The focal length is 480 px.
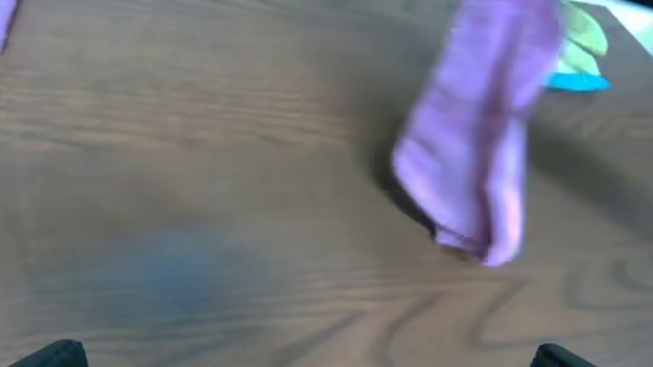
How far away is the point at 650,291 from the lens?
547 mm

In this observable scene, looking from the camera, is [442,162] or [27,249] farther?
[442,162]

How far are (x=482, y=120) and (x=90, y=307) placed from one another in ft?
1.027

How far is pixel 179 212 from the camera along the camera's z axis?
0.391 meters

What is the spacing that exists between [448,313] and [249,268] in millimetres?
183

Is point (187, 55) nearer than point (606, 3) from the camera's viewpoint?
Yes

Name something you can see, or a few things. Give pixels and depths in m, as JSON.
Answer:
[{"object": "lilac cloth", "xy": [484, 139], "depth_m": 0.370}]

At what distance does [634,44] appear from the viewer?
945 mm

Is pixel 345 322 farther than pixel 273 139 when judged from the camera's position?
No

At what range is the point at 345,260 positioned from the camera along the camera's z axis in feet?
1.392

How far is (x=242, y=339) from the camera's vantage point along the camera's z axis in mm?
350

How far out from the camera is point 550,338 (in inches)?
17.93

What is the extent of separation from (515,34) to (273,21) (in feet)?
1.137

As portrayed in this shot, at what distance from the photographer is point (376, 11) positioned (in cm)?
68.8

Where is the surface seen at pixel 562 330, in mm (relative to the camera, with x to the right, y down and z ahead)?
(226, 142, 466)

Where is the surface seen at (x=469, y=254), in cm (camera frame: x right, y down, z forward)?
(14.0, 7.0, 47.9)

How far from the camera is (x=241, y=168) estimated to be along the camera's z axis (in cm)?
44.1

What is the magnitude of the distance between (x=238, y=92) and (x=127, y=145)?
0.134 metres
